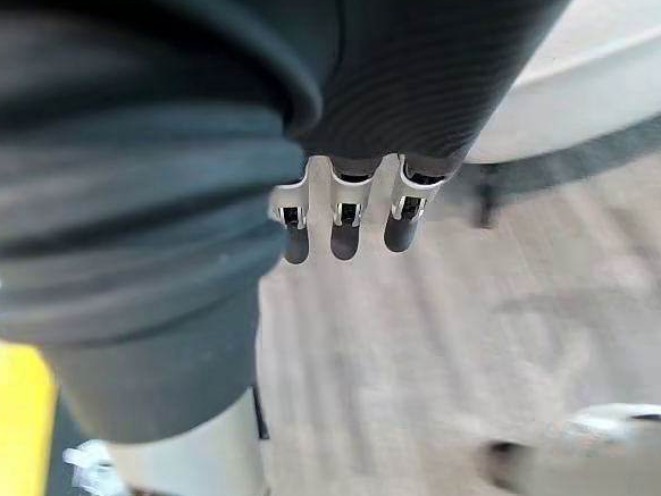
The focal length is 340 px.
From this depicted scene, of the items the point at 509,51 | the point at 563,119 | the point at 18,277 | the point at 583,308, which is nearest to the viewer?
the point at 18,277

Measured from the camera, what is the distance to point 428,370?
0.572 metres

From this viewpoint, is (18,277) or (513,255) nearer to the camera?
(18,277)

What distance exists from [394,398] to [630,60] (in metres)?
0.528

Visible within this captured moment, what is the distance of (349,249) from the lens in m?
0.170

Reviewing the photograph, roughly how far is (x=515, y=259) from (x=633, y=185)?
7.75 inches

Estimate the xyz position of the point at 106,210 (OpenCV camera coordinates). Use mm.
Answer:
(-26, -4, 40)

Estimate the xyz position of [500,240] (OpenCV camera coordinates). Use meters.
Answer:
(0.291, -0.013, 0.595)

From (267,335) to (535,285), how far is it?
54.0 centimetres

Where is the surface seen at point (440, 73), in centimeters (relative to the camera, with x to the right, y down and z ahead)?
(1.9, -3.1, 6.3)

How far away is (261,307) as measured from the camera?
807 mm

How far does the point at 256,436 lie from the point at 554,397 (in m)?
0.556

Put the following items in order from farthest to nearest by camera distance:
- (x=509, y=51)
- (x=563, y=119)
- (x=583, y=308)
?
1. (x=583, y=308)
2. (x=563, y=119)
3. (x=509, y=51)

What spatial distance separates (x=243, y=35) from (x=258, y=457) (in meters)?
0.075

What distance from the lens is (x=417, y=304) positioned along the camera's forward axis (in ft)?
2.050

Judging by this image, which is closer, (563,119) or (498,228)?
(563,119)

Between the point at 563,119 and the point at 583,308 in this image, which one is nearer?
the point at 563,119

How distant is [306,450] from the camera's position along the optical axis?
24.71 inches

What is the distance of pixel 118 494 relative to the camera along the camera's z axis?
0.429 meters

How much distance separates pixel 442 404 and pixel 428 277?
0.219 meters

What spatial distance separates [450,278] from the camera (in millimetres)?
612

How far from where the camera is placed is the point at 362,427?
59.0 cm

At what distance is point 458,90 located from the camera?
68 mm
